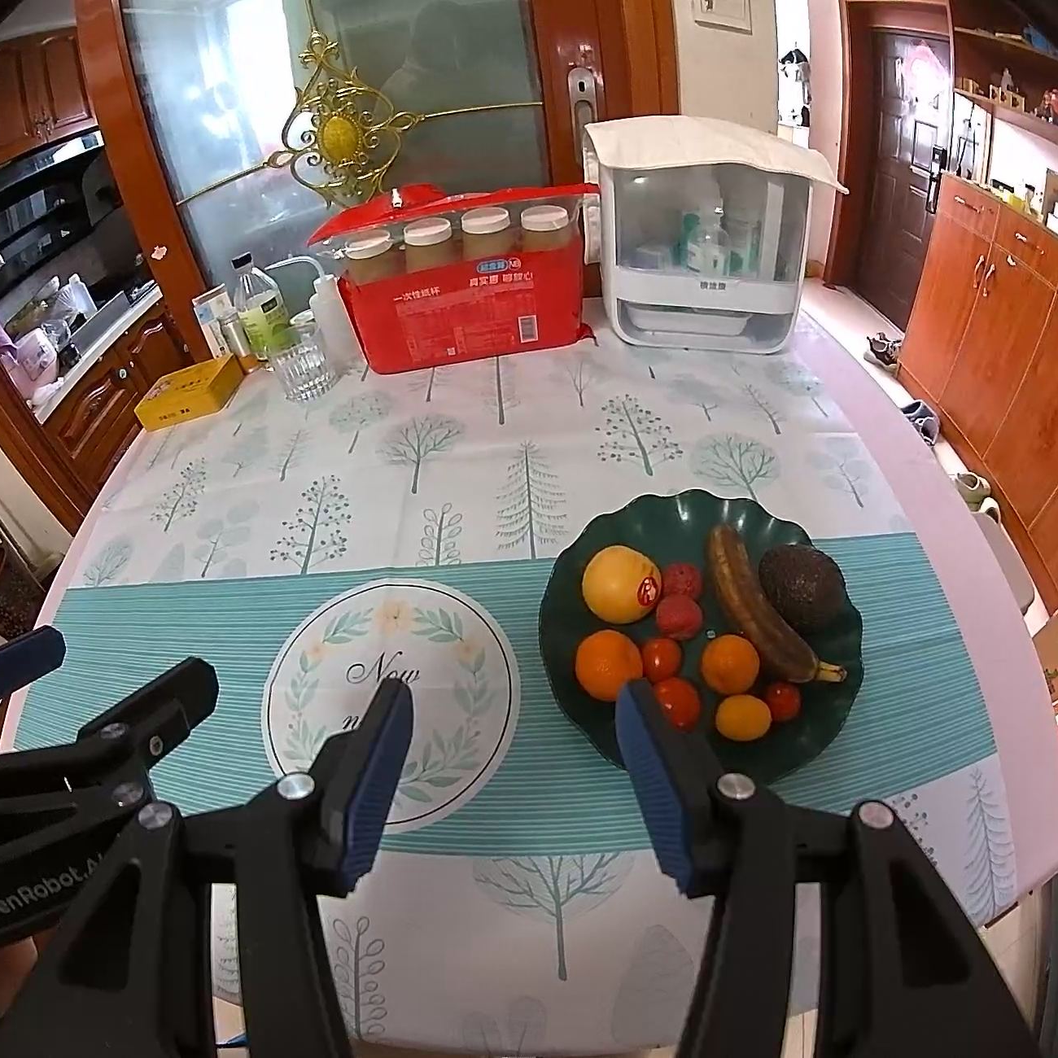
(1) If the yellow-orange fruit @ (622, 585) were nudged slightly to the left from the camera's view, would the yellow-orange fruit @ (622, 585) and the dark avocado @ (802, 587) end up closer together or further apart?
1. further apart
2. closer together
Solution: 1
(2) Sweeping the yellow-orange fruit @ (622, 585) away from the dark avocado @ (802, 587) means moving it which way in the image, right or left?
1. right
2. left
Solution: 2
